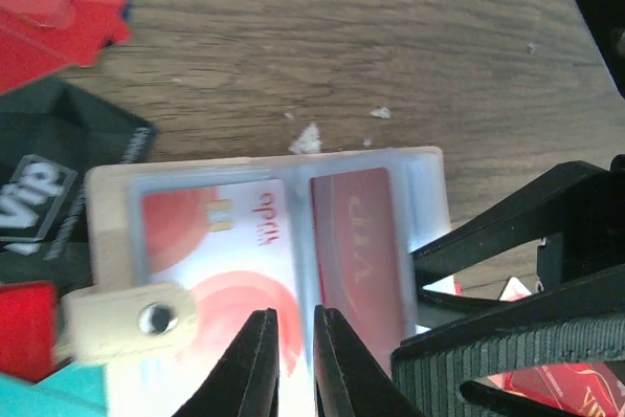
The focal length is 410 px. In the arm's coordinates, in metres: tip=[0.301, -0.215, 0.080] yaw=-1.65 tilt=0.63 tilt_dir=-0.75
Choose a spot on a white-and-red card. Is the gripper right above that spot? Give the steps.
White-and-red card: at (211, 244)
Spot straight below the gripper: (231, 287)
Offset right in the image ~ -0.007 m
Offset up in the image ~ 0.015 m
Image right, in the arm's axes = (cos(yaw), sin(yaw)) = (cos(-1.65), sin(-1.65)) = (-0.079, -0.997)
Image up, in the arm's axes = (-sin(yaw), cos(yaw)) = (0.997, -0.079)
Move = offset right * image right + offset up * image up = -0.007 * (-0.079, -0.997) + 0.015 * (0.997, -0.079) = (0.016, 0.006) m
Goal = tip + move = (0.301, -0.215) + (0.016, 0.006) = (0.317, -0.209) m
Distance to move = sqrt(0.016**2 + 0.006**2) = 0.017 m
Lined up (within 0.02 m)? 0.017 < 0.02, so yes
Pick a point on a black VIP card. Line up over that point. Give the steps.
Black VIP card: at (50, 175)
Spot straight below the gripper: (231, 287)
Offset right in the image ~ -0.059 m
Offset up in the image ~ 0.040 m
Image right, in the arm's axes = (cos(yaw), sin(yaw)) = (cos(-1.65), sin(-1.65)) = (-0.079, -0.997)
Image up, in the arm's axes = (-sin(yaw), cos(yaw)) = (0.997, -0.079)
Move = offset right * image right + offset up * image up = -0.059 * (-0.079, -0.997) + 0.040 * (0.997, -0.079) = (0.045, 0.056) m
Goal = tip + move = (0.301, -0.215) + (0.045, 0.056) = (0.346, -0.159) m
Distance to move = sqrt(0.045**2 + 0.056**2) = 0.072 m
Lined up before the move (within 0.02 m)? 0.072 >= 0.02, so no
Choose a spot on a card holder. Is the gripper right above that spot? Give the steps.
Card holder: at (113, 201)
Spot straight below the gripper: (231, 287)
Offset right in the image ~ -0.040 m
Offset up in the image ~ 0.031 m
Image right, in the arm's axes = (cos(yaw), sin(yaw)) = (cos(-1.65), sin(-1.65)) = (-0.079, -0.997)
Image up, in the arm's axes = (-sin(yaw), cos(yaw)) = (0.997, -0.079)
Move = offset right * image right + offset up * image up = -0.040 * (-0.079, -0.997) + 0.031 * (0.997, -0.079) = (0.034, 0.037) m
Goal = tip + move = (0.301, -0.215) + (0.034, 0.037) = (0.335, -0.178) m
Distance to move = sqrt(0.034**2 + 0.037**2) = 0.050 m
Lined up (within 0.02 m)? 0.050 >= 0.02, so no
